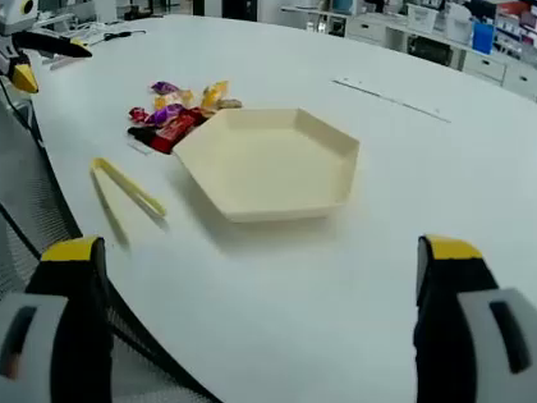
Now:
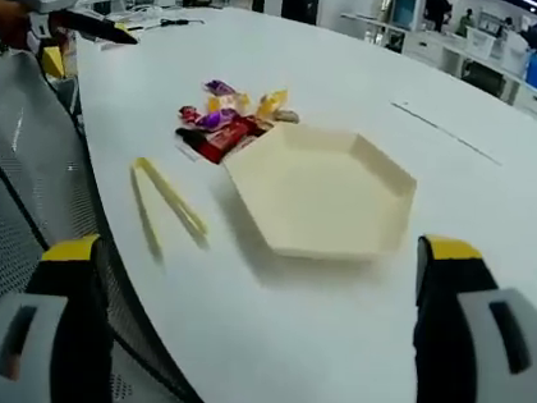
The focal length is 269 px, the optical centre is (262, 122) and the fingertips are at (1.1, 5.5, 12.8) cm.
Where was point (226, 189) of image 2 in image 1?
[180, 174]
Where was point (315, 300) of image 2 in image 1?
[275, 258]
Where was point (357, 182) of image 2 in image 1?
[302, 151]
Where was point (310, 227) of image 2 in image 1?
[261, 195]
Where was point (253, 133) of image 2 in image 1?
[198, 122]
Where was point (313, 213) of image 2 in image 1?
[263, 182]
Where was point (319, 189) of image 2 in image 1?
[265, 162]
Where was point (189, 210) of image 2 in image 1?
[147, 198]
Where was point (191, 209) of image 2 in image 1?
[149, 196]
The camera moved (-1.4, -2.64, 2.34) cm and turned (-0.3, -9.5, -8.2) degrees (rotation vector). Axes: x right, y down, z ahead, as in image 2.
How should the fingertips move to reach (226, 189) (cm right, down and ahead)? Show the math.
Match in image 1: (180, 174)
Lens distortion: small
Without the rotation = (180, 174) rotated by (0.3, 9.5, 8.2) degrees = (221, 162)
Shift in y = 162 − 189 = -27 px
Pixels from centre = 162 − 122 = 40 px
Depth = (focal length × move down − pixels from centre × move ahead) / shift = (269 × (-2.64) − 40 × 2.34) / (-27) = (-710.16 − 93.6) / (-27) = -803.76 / (-27) = 29.8 cm
Right of the camera ≈ -4.0 cm
Down from the camera ≈ 7.7 cm
Offset = (right, down, depth) − fingertips = (-4.0, 7.7, 29.8) − (1.1, 5.5, 12.8) = (-5.1, 2.2, 17.0) cm
Would the fingertips close on that exact spot? no
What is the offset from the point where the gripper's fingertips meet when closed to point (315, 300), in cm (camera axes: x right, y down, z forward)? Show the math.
Match in image 1: (275, 258)
Lens distortion: too large to triangulate
Estimated depth ≈ 18.3 cm
Right of the camera ≈ 4.3 cm
Down from the camera ≈ 14.6 cm
Offset = (right, down, depth) − fingertips = (4.3, 14.6, 18.3) − (1.1, 5.5, 12.8) = (3.2, 9.1, 5.5) cm
Would the fingertips close on that exact spot? no
